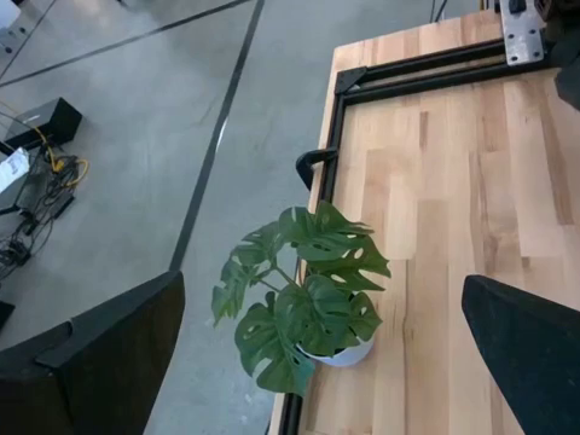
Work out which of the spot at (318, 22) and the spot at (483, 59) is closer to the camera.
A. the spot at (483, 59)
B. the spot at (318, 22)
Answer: A.
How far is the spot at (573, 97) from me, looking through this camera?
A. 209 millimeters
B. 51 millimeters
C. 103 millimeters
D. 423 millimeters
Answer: D.
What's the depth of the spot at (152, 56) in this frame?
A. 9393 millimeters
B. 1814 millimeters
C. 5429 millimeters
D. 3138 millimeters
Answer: D.
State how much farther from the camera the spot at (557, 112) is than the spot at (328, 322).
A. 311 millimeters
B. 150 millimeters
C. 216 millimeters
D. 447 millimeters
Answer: C.
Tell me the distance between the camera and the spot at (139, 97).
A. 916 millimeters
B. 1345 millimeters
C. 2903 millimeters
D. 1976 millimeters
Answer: C.
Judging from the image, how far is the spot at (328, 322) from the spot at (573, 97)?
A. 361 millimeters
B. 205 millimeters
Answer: A.
